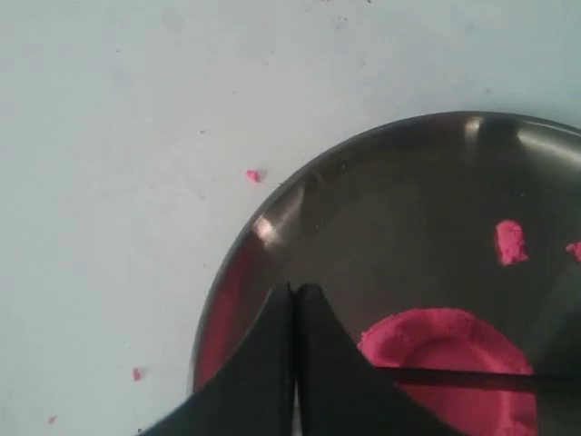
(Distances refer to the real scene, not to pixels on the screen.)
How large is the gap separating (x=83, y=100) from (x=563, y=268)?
27.7cm

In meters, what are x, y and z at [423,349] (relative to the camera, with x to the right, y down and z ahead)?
(0.056, 0.063, 0.187)

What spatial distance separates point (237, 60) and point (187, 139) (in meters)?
0.061

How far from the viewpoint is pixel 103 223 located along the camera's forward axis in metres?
0.242

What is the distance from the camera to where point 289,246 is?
0.735ft

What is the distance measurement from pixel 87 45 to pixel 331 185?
0.606 ft

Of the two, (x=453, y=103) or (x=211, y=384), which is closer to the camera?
(x=211, y=384)

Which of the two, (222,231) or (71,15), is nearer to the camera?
(222,231)

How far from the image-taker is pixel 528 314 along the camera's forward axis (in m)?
0.209

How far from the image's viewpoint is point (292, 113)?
26.2 centimetres

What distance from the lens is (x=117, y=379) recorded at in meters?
0.212

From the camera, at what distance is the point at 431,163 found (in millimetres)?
238

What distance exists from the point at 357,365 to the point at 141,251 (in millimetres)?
180

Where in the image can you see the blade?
(453, 377)

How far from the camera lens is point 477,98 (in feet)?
0.851

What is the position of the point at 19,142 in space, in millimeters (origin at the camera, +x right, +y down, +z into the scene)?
(-158, -33, 264)

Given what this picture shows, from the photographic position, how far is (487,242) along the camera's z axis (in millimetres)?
223

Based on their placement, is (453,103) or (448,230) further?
(453,103)
